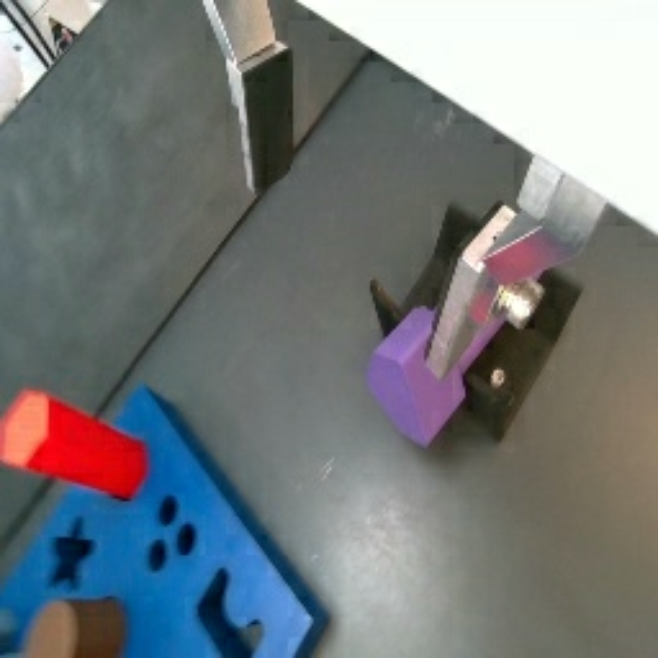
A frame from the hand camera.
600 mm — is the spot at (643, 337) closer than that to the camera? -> yes
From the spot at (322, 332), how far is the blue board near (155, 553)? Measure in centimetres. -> Roughly 20.6 cm in a straight line.
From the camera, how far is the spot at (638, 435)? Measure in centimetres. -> 29.3 cm from the camera.
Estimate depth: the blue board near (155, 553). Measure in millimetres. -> That's 328 mm.
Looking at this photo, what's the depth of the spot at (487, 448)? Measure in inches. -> I'd say 12.6 in.
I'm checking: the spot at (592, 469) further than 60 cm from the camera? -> no
